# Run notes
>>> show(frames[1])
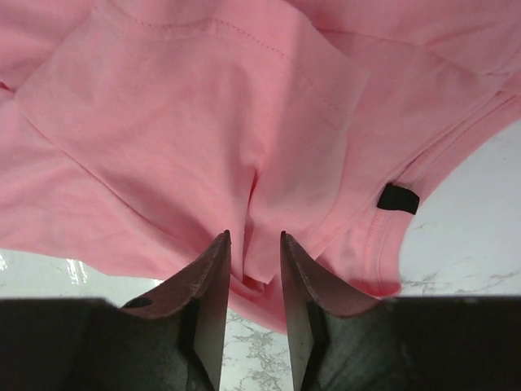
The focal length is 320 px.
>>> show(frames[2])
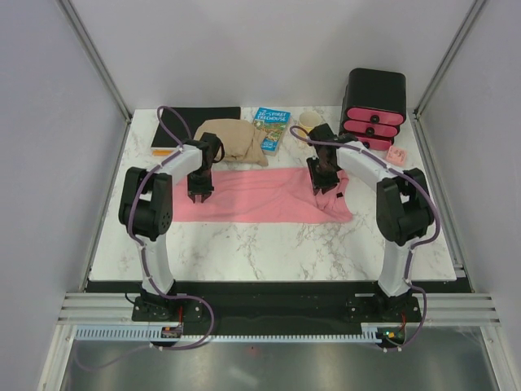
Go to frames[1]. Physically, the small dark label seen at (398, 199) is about 0.021m in length.
